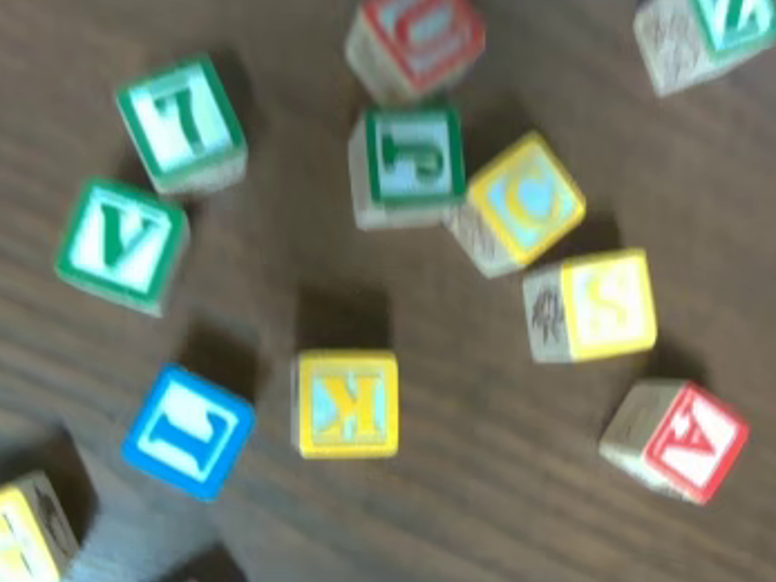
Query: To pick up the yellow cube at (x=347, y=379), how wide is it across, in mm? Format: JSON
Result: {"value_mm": 31}
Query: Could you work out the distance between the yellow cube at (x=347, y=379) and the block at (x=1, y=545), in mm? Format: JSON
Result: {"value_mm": 110}
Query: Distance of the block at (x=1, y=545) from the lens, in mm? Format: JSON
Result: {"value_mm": 205}
